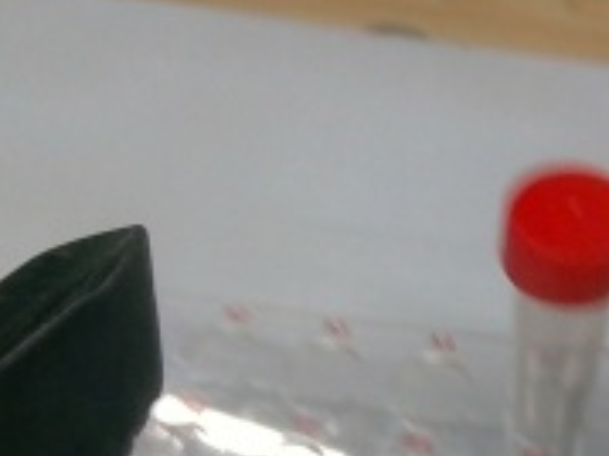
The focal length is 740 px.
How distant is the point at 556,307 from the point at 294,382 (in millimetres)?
71

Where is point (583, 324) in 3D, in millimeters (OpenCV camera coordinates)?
(43, 15, 110)

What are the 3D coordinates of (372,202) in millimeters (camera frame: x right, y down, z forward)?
(27, -10, 291)

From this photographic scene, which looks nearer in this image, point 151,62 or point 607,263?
point 607,263

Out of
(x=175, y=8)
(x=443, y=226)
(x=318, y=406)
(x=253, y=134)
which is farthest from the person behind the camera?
(x=175, y=8)

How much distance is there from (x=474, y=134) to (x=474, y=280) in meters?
0.08

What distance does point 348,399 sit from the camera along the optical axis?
0.515ft

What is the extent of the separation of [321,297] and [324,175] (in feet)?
0.20

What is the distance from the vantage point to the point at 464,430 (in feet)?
0.48

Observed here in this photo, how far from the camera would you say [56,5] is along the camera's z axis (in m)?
0.43

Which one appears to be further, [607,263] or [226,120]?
[226,120]

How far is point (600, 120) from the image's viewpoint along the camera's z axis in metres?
0.30

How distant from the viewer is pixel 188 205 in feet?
1.01

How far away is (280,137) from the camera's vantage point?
328 mm

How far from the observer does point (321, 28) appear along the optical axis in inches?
14.96

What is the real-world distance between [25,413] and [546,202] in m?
0.07

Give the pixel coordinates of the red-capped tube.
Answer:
[563, 301]

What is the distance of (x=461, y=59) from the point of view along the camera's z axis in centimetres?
34.3
